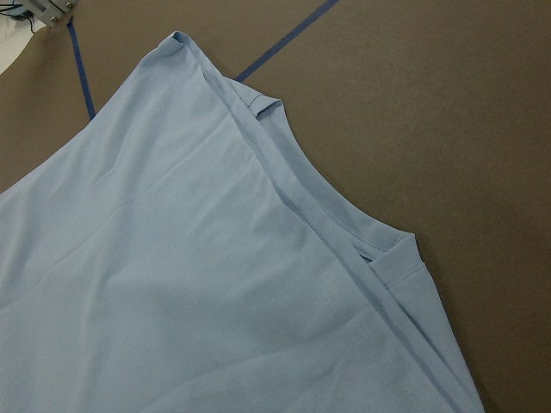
From this vantage point, how far off is the spot at pixel [70, 138]? Report lengths in centimeters. Answer in JSON.
Answer:
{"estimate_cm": 47.7}
How far is the spot at pixel [491, 128] from me, looking through this camera? Report lengths in centimeters. Answer in JSON.
Answer:
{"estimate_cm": 24.3}
Order the spot at pixel [122, 211] and the spot at pixel [32, 202] by distance to the camera: which is closest? Answer in JSON.
Answer:
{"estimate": "spot at pixel [122, 211]"}
distance the spot at pixel [385, 241] and the spot at pixel [300, 245]
Report lengths in centimeters. Answer in JSON.
Answer:
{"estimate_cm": 5.8}
Between the spot at pixel [300, 245] and the spot at pixel [326, 369], which is further from where the shot was taken? Answer in JSON.
Answer:
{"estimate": "spot at pixel [300, 245]"}
12 centimetres: is the spot at pixel [385, 241] farther than that from the camera? Answer in JSON.
Answer:
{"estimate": true}
Estimate the real-world distance between the spot at pixel [326, 369] and the spot at pixel [491, 128]. Report lengths in centimeters. Answer in JSON.
Answer:
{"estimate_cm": 17.7}
